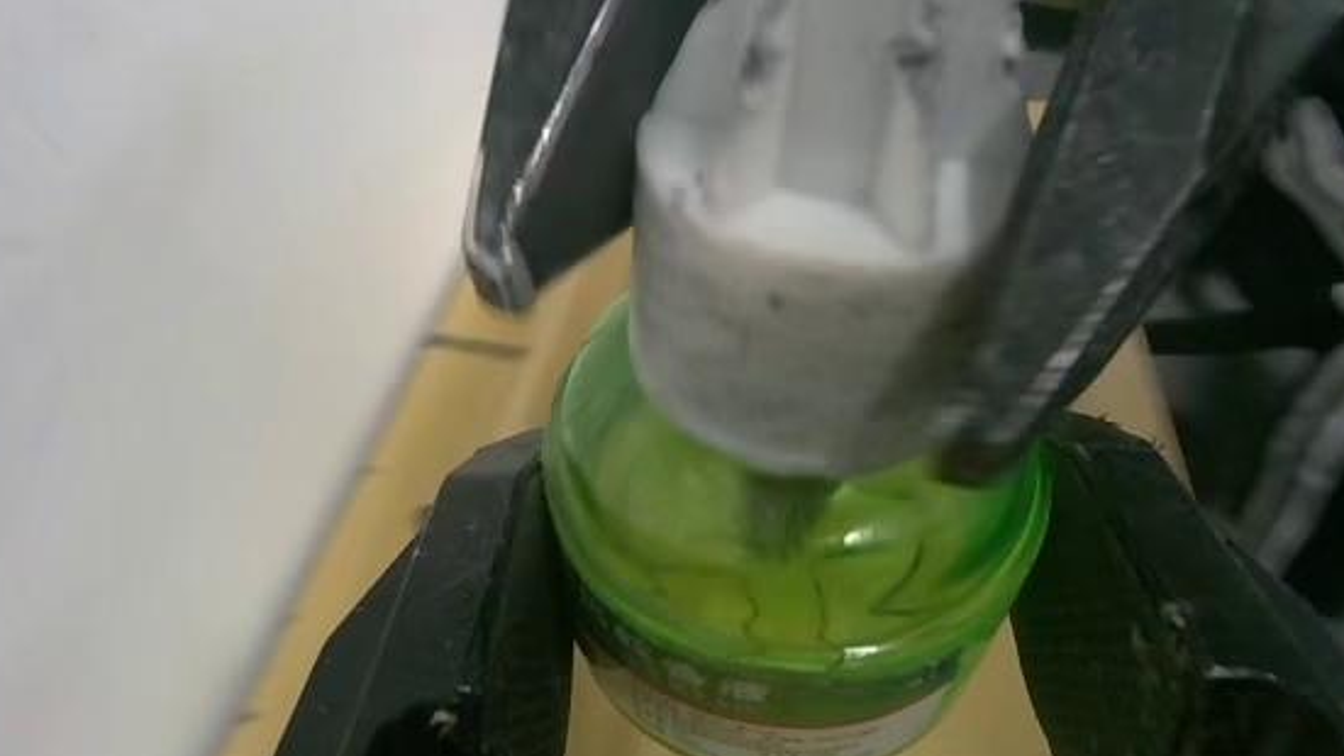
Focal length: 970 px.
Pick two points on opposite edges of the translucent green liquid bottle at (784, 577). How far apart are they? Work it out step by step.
True span ≈ 3.7 cm
Endpoints: (547, 490), (985, 651)
Span in the image = √((985 - 547)² + (651 - 490)²) = 467 px
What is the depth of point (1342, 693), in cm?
6.0
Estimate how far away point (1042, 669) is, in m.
0.083
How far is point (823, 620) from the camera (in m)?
0.069
